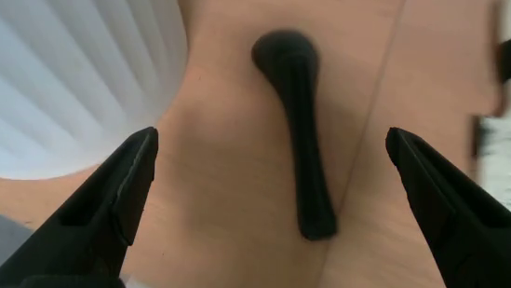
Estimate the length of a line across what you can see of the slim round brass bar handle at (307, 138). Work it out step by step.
Actual span ≈ 13.1 cm
Endpoints: (278, 31), (334, 234)
Span in the image = √((334 − 278)² + (234 − 31)²) = 211 px
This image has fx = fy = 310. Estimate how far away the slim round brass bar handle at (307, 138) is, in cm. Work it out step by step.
Depth = focal length × actual span / span in the image = 310 × 13.1 / 211 = 19.2 cm
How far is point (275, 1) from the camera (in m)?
0.225
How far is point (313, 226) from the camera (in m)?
0.162
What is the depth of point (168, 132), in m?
0.185
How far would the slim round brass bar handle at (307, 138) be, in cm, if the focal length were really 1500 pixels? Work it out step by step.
Depth = focal length × actual span / span in the image = 1500 × 13.1 / 211 = 93.1 cm
